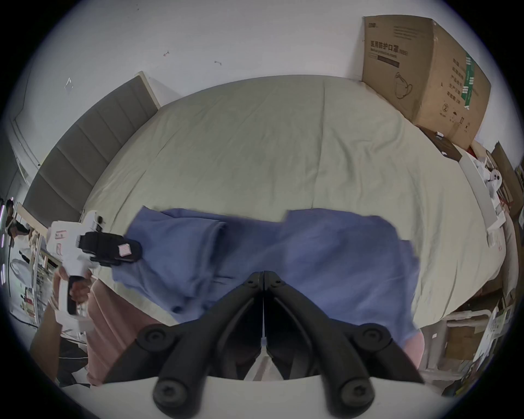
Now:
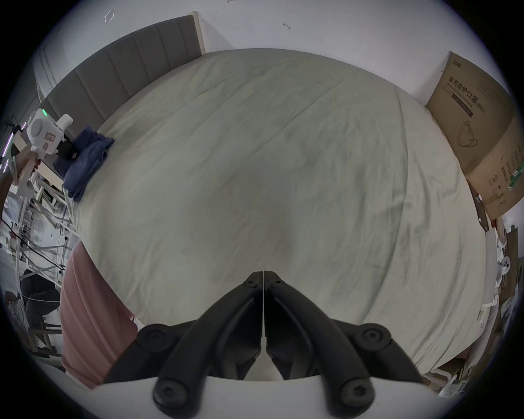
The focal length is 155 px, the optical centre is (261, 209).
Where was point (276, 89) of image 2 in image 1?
[212, 128]
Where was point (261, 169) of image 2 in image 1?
[203, 191]
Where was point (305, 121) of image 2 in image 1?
[230, 146]
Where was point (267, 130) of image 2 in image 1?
[205, 163]
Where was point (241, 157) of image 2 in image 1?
[191, 188]
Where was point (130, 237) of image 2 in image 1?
hidden
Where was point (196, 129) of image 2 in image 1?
[162, 178]
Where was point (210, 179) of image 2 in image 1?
[174, 208]
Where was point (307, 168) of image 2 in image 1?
[231, 180]
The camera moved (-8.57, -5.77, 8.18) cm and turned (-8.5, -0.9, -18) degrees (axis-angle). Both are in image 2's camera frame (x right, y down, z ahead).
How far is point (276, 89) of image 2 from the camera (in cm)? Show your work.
Same point in image 1: (212, 128)
Lens distortion: too large to triangulate
Depth by eye: about 28.6 cm
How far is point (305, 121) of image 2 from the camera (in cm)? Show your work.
Same point in image 1: (230, 146)
Lens distortion: too large to triangulate
Depth by eye: about 23.2 cm
